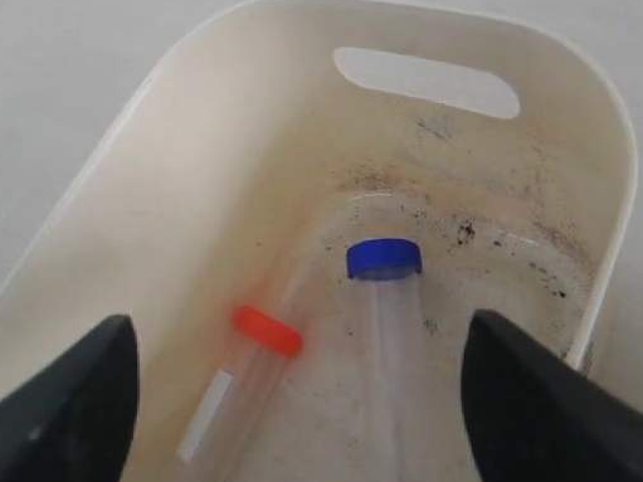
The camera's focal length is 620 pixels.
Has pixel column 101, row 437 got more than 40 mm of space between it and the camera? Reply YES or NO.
YES.
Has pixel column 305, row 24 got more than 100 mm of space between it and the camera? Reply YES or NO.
YES.
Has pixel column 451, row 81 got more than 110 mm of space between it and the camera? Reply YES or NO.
YES.
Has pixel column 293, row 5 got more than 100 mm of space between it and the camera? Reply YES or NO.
YES.
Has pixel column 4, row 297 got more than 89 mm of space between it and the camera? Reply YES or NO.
YES.
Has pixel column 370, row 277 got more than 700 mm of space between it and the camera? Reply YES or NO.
NO.
